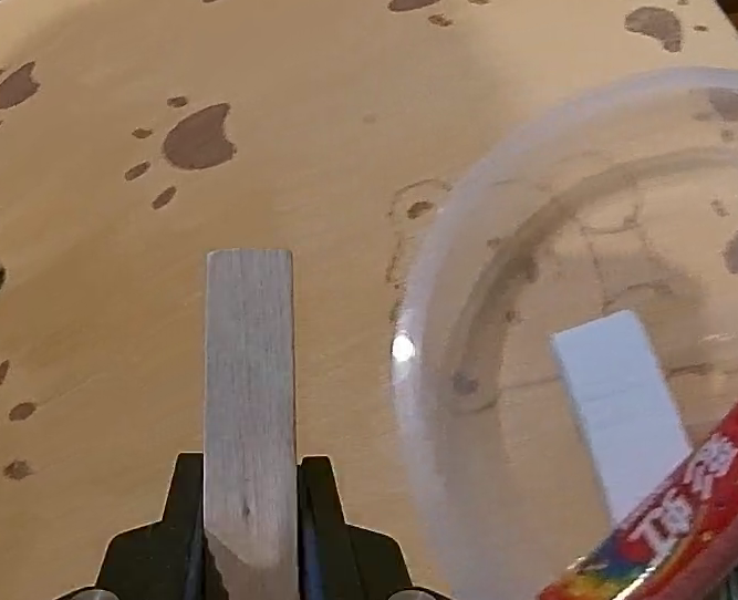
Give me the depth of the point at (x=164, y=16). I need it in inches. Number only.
14.8

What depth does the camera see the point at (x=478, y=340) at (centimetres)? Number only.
23.6

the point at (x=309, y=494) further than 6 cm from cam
yes

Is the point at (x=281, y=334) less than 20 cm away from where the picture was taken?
yes

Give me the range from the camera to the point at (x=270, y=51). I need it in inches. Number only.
13.2

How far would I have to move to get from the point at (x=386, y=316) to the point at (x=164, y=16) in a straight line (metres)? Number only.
0.254

